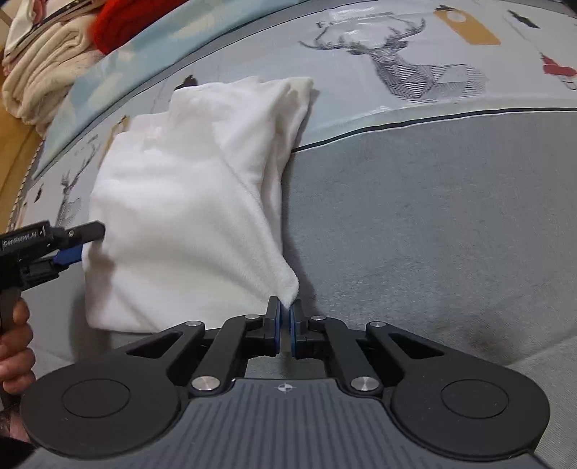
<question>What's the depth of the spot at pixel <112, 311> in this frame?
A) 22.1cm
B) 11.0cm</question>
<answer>A) 22.1cm</answer>
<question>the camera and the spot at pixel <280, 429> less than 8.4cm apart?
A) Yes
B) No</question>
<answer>A) Yes</answer>
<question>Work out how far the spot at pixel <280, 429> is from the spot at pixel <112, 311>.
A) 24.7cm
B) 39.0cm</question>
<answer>A) 24.7cm</answer>
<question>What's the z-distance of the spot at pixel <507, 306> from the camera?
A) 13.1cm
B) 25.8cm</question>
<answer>A) 13.1cm</answer>
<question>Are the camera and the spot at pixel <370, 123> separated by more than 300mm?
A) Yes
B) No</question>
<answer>B) No</answer>
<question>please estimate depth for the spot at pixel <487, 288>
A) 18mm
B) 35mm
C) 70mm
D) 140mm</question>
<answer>D) 140mm</answer>
